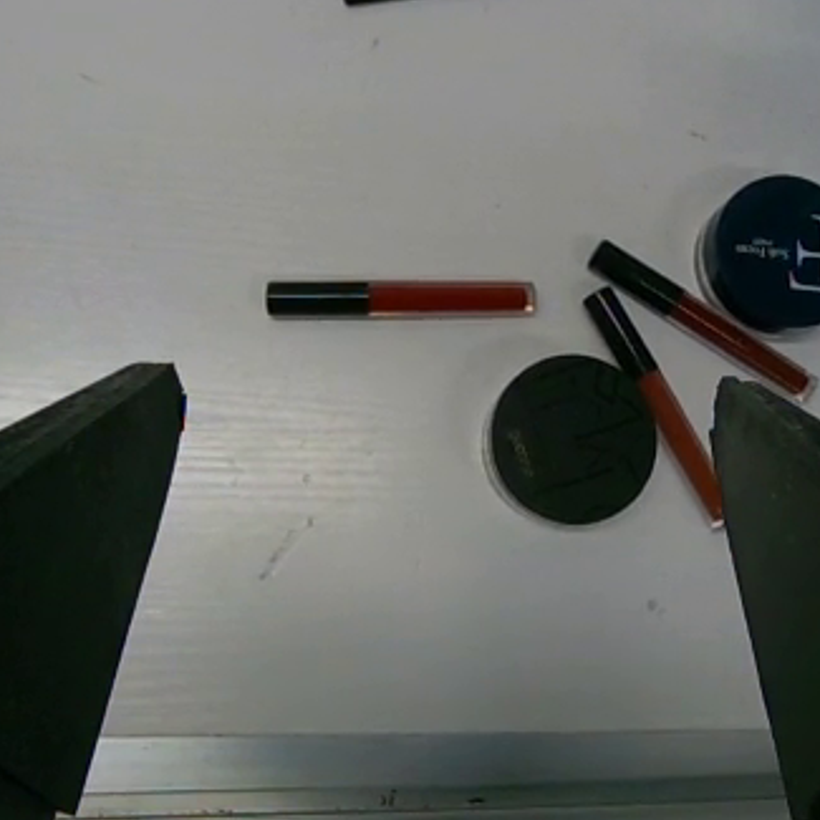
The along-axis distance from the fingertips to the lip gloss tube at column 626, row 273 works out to seventeen centimetres.
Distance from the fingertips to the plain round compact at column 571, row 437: twenty-two centimetres.
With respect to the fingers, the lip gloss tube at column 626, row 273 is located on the right.
